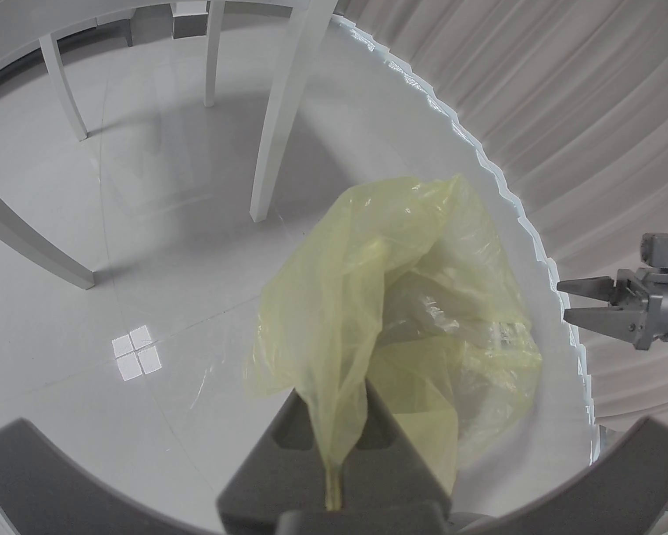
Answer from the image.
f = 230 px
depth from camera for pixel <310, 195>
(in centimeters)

48.6 cm

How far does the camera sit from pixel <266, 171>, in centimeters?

28.6 cm

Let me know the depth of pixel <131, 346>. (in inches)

10.6 in

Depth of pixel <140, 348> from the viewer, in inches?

10.9 in

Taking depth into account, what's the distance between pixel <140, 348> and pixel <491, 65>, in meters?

1.621 m

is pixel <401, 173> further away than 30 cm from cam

Yes

